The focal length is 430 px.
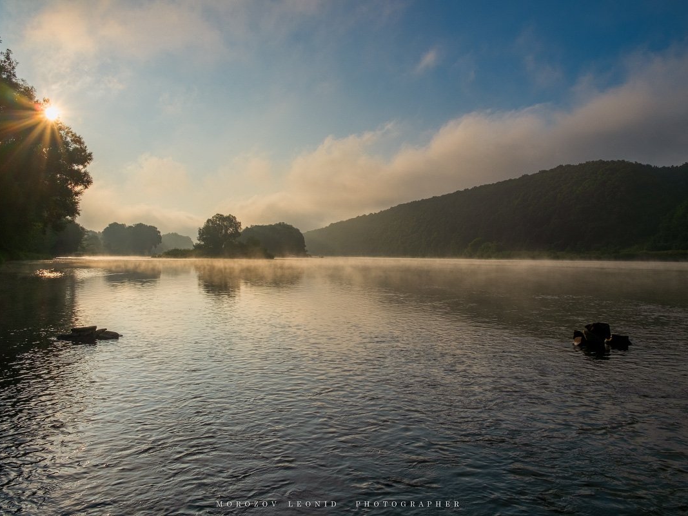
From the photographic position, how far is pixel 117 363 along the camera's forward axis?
67.0 ft

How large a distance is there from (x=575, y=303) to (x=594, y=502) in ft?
135

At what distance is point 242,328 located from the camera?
29632mm

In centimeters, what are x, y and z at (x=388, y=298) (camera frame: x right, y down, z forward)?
(509, 461, 4900)

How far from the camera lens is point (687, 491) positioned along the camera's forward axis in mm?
9660

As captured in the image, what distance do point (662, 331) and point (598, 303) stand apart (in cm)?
1663

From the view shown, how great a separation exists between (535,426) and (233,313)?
27975 millimetres

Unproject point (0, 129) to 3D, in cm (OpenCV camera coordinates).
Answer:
(-5258, -1962, 6710)

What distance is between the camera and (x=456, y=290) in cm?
5922

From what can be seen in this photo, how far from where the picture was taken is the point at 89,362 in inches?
805

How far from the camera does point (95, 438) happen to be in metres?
11.9

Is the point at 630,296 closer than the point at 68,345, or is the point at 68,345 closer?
the point at 68,345

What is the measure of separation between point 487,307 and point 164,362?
3058cm

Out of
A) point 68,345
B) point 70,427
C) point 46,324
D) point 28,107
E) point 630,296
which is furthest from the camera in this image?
point 28,107

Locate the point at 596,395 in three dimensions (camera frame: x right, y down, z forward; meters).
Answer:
(9.73, 5.30, 16.37)

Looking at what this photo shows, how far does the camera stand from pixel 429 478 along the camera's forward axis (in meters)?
10.0

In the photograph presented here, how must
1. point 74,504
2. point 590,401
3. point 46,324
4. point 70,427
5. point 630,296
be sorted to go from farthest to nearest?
point 630,296
point 46,324
point 590,401
point 70,427
point 74,504

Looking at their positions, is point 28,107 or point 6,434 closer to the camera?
point 6,434

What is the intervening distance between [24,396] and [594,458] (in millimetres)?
18270

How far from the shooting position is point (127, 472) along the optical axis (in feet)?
33.0

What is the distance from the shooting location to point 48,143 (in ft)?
255

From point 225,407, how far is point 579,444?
429 inches

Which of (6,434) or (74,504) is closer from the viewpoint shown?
(74,504)
